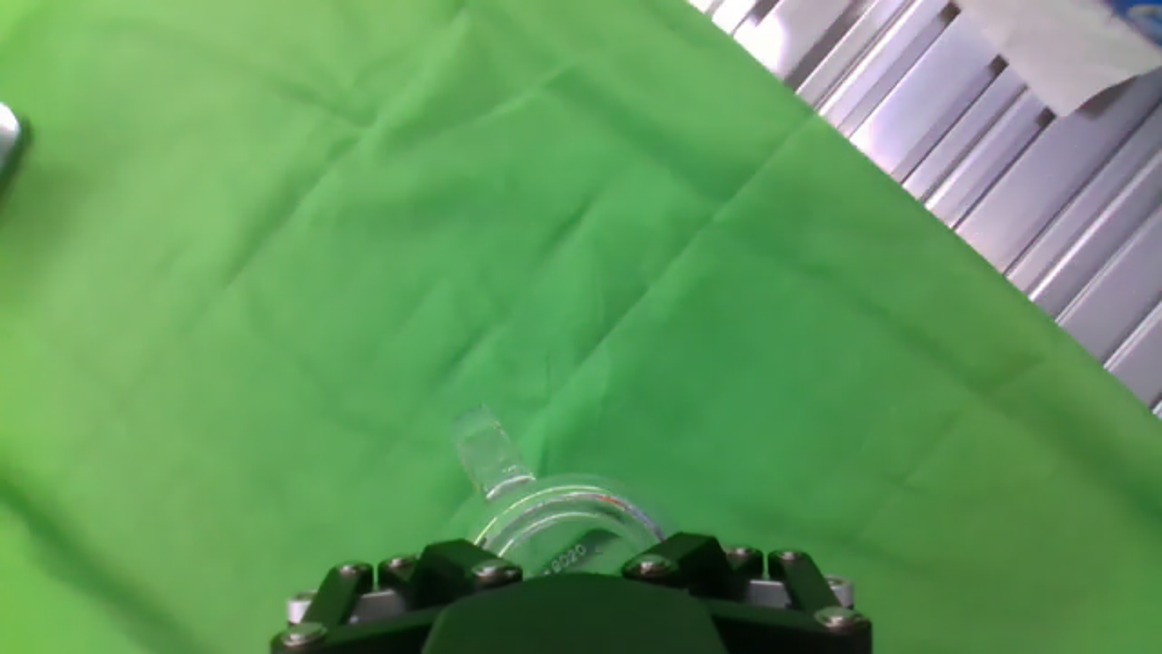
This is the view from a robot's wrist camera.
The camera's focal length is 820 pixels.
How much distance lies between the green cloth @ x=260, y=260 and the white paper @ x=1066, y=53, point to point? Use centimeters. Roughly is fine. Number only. 45
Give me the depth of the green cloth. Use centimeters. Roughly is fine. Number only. 46
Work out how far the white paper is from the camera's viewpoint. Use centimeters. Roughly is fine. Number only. 44
